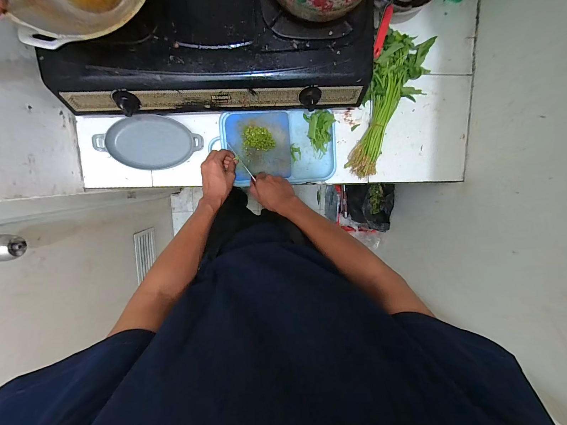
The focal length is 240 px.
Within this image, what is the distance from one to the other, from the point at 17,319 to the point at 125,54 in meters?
0.62

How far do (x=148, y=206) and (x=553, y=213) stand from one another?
135.4 cm

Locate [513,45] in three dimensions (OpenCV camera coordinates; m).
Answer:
(0.548, -0.399, 0.571)

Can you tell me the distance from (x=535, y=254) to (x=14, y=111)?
112.6cm

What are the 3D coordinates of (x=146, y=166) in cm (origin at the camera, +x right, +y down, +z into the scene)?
(-35.9, -12.1, 62.5)

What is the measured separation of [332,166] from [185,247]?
17.39 inches

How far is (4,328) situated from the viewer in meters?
0.51

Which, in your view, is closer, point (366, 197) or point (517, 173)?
point (517, 173)

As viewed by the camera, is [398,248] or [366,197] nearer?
[366,197]

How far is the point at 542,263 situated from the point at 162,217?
142.5 cm

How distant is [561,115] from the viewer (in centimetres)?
47.9

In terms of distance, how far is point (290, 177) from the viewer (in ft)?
2.16

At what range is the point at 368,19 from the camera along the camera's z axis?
515 millimetres

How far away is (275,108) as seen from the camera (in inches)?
24.28

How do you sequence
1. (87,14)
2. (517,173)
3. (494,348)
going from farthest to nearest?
(517,173), (87,14), (494,348)

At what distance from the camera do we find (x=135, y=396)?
0.624ft

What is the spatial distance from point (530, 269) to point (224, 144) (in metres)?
0.79

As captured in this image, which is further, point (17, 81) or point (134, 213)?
point (134, 213)

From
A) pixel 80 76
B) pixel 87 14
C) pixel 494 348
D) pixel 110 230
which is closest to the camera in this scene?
pixel 494 348

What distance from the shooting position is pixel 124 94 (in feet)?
1.72

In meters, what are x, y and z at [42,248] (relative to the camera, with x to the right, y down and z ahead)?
(-0.606, 0.092, 0.603)

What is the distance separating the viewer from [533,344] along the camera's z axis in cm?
56.1

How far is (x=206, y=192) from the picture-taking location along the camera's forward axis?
1.798 feet
